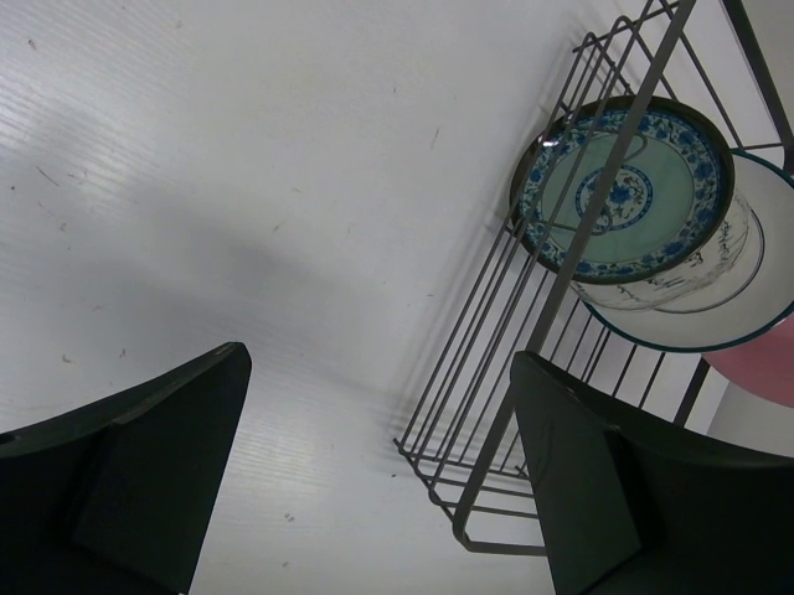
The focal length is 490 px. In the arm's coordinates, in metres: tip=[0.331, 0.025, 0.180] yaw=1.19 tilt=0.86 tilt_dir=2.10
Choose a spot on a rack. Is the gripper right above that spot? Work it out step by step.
Rack: at (496, 373)
Spot straight below the gripper: (218, 271)
Gap right in the image ≈ 0.241 m
Gap up in the image ≈ -0.119 m
Image right, in the arm's axes = (cos(yaw), sin(yaw)) = (cos(1.19), sin(1.19)) = (0.372, 0.928)
Image up, in the arm's axes = (-sin(yaw), cos(yaw)) = (-0.928, 0.372)
Move = gap right × image right + gap up × image up = 0.241 × (0.372, 0.928) + (-0.119) × (-0.928, 0.372) = (0.200, 0.179) m
Target = tip + move = (0.331, 0.025) + (0.200, 0.179) = (0.531, 0.204) m
Distance to move = √(0.200² + 0.179²) = 0.268 m
Lined up (within 0.02 m)? 0.268 ≥ 0.02, so no
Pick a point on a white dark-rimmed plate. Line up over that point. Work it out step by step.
White dark-rimmed plate: at (732, 299)
Spot straight below the gripper: (218, 271)
Gap right in the image ≈ 0.356 m
Gap up in the image ≈ -0.035 m
Image right, in the arm's axes = (cos(yaw), sin(yaw)) = (cos(1.19), sin(1.19)) = (0.372, 0.928)
Image up, in the arm's axes = (-sin(yaw), cos(yaw)) = (-0.928, 0.372)
Move = gap right × image right + gap up × image up = 0.356 × (0.372, 0.928) + (-0.035) × (-0.928, 0.372) = (0.165, 0.317) m
Target = tip + move = (0.331, 0.025) + (0.165, 0.317) = (0.496, 0.342) m
Distance to move = √(0.165² + 0.317²) = 0.357 m
Already lined up (within 0.02 m)? 0.357 ≥ 0.02, so no
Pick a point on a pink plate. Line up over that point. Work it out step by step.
Pink plate: at (763, 373)
Spot straight below the gripper: (218, 271)
Gap right in the image ≈ 0.354 m
Gap up in the image ≈ -0.089 m
Image right, in the arm's axes = (cos(yaw), sin(yaw)) = (cos(1.19), sin(1.19)) = (0.372, 0.928)
Image up, in the arm's axes = (-sin(yaw), cos(yaw)) = (-0.928, 0.372)
Move = gap right × image right + gap up × image up = 0.354 × (0.372, 0.928) + (-0.089) × (-0.928, 0.372) = (0.214, 0.295) m
Target = tip + move = (0.331, 0.025) + (0.214, 0.295) = (0.545, 0.320) m
Distance to move = √(0.214² + 0.295²) = 0.364 m
Already lined up (within 0.02 m)? 0.364 ≥ 0.02, so no
